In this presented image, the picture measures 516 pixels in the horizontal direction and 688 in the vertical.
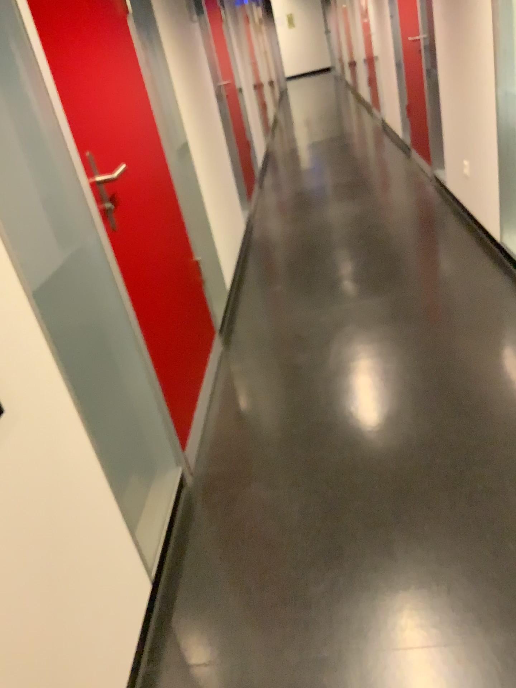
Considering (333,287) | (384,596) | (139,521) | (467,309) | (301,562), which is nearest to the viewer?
(384,596)

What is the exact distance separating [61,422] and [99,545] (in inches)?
11.9

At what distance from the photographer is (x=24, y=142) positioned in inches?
59.0

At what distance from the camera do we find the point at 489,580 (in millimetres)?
1460

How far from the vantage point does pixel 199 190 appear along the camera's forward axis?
303cm

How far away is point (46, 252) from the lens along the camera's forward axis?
1.28 meters

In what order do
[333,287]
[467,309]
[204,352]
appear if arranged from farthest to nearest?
[333,287]
[467,309]
[204,352]

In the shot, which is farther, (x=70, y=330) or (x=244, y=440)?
(x=244, y=440)

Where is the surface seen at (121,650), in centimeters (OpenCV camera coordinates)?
(-32, 73, 135)

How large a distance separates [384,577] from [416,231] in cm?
272

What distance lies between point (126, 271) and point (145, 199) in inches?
15.0

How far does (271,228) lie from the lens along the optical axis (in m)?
4.51

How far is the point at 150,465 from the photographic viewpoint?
1904 mm

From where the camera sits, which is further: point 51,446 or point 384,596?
point 384,596

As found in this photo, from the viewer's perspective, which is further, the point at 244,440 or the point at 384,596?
the point at 244,440

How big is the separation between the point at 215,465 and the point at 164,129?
1.51 m

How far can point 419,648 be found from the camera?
1351mm

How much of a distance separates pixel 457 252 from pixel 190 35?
2.14 metres

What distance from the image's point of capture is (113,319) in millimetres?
1718

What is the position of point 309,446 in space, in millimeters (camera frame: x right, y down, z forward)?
(190, 397, 2102)

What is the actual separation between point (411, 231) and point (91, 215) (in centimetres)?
270

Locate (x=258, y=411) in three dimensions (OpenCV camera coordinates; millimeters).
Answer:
(5, 306, 2375)

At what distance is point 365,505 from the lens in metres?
1.78
